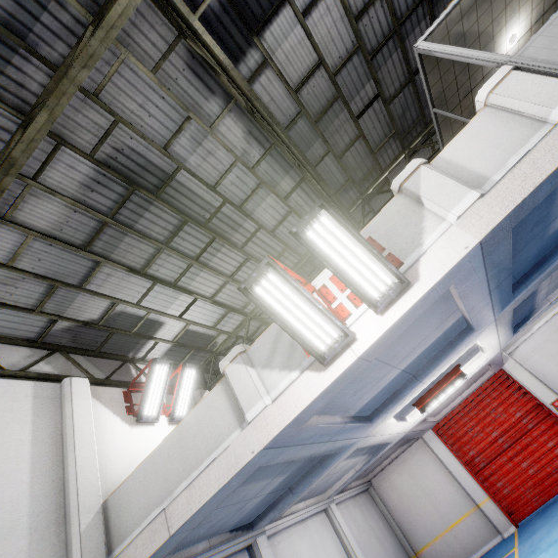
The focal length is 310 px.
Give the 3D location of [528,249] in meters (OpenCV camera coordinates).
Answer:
(4.42, -0.53, 5.44)

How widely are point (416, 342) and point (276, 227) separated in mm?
5190

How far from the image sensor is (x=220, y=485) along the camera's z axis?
4687 mm

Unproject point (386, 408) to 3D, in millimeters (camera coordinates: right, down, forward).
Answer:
(2386, 2871, 6964)

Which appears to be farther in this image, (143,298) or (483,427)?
(483,427)

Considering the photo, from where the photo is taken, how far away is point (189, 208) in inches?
298

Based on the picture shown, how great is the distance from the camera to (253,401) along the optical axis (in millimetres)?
4808

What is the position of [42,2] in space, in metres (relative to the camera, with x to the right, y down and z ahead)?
(-3.40, -3.99, 4.46)

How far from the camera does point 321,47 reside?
21.9 feet

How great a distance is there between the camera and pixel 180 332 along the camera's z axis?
33.0 feet

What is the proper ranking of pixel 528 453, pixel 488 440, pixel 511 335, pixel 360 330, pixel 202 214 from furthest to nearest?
1. pixel 488 440
2. pixel 528 453
3. pixel 511 335
4. pixel 202 214
5. pixel 360 330

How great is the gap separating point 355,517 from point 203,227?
38.6ft

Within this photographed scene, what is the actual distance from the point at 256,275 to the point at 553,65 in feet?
15.7

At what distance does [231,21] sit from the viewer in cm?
564

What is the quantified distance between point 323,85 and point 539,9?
461cm

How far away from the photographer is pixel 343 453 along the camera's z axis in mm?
7506

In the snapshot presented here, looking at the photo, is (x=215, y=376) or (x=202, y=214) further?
(x=215, y=376)

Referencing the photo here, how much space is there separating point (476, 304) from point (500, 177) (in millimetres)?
2296

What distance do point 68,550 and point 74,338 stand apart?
4585mm

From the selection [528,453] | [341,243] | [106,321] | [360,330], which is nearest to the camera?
[341,243]

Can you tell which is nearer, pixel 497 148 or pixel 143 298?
pixel 497 148

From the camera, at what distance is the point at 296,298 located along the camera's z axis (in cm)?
413

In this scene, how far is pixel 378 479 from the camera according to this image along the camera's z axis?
13912mm
